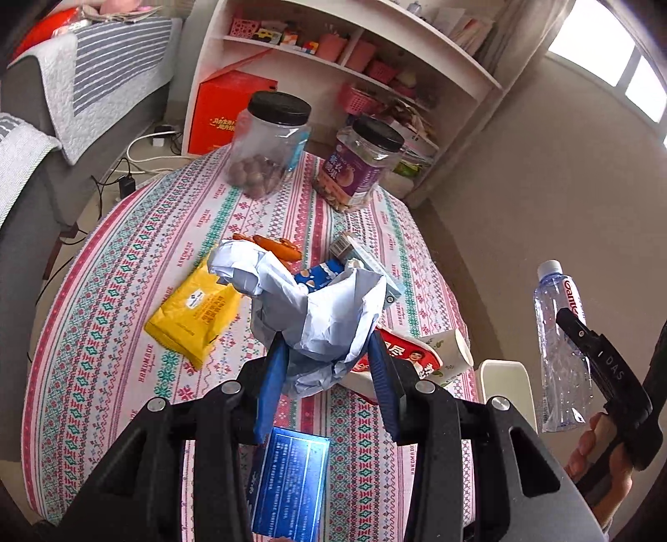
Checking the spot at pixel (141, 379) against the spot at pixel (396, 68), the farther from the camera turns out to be the spot at pixel (396, 68).
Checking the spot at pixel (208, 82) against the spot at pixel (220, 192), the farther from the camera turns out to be the spot at pixel (208, 82).
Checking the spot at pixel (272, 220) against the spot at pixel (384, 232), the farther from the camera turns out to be the spot at pixel (384, 232).
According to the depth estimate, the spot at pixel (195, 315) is 24 cm from the camera.
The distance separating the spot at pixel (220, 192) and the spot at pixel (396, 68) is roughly 100 cm.
